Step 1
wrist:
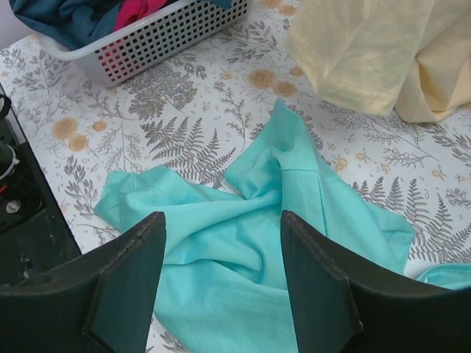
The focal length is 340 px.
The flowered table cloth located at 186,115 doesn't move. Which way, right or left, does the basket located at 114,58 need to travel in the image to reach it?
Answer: right
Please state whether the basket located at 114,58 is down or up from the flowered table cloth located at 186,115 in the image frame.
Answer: up
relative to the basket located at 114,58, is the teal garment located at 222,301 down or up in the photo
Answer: down
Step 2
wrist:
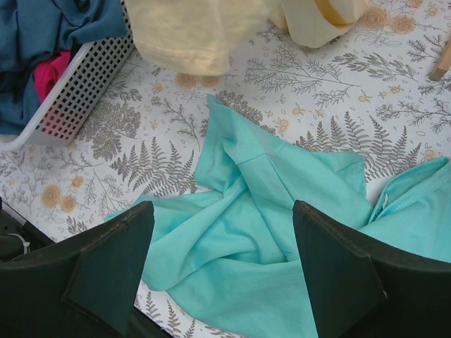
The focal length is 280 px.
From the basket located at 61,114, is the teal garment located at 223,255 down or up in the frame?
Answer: down
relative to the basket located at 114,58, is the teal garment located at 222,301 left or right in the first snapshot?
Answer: right
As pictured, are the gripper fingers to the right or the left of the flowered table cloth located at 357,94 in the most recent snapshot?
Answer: left
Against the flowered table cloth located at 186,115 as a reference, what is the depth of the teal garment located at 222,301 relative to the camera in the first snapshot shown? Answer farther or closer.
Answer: closer
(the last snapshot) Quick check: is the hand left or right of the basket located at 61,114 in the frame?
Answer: right
